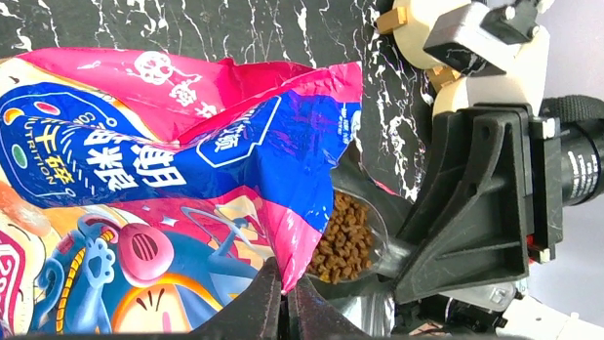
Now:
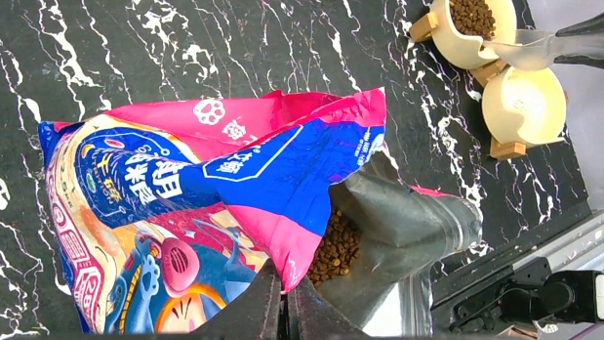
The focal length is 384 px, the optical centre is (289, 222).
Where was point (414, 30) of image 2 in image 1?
[381, 21]
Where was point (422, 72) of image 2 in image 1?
[382, 67]
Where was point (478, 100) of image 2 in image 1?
[430, 104]
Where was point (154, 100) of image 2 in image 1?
[86, 46]
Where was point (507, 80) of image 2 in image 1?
[460, 90]
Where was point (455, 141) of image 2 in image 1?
[403, 142]
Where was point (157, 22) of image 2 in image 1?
out of view
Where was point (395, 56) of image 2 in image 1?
[359, 45]
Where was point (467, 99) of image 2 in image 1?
[420, 101]
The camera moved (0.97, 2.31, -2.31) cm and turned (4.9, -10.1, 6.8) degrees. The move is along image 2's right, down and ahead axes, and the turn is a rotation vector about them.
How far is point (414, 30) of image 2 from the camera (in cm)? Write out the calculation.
Match in image 1: (381, 21)
Lens distortion: small
Without the rotation = (381, 21) rotated by (-4.9, 10.1, -6.8) degrees = (427, 38)
Shift in x = 427 - 414 = 13 px
Pixels from centre = 427 - 289 = 138 px
Depth = (focal length · move right - pixels from centre · move ahead) / shift = (384 · 0.97 - 138 · (-2.31)) / 13 = (372.48 - (-318.78)) / 13 = 691.26 / 13 = 53.2 cm
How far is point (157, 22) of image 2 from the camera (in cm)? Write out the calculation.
Match in image 1: out of view, so can't triangulate
Estimated depth ≈ 43.5 cm
